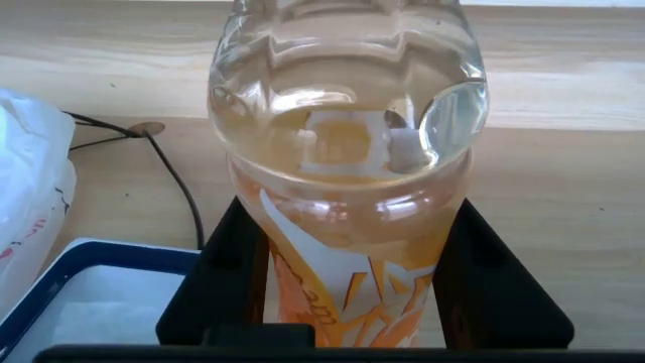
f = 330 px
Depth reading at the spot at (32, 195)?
approx. 24.0cm

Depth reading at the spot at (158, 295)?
approx. 15.2cm

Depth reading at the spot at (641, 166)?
approx. 37.8cm

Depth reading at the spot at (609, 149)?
approx. 40.8cm

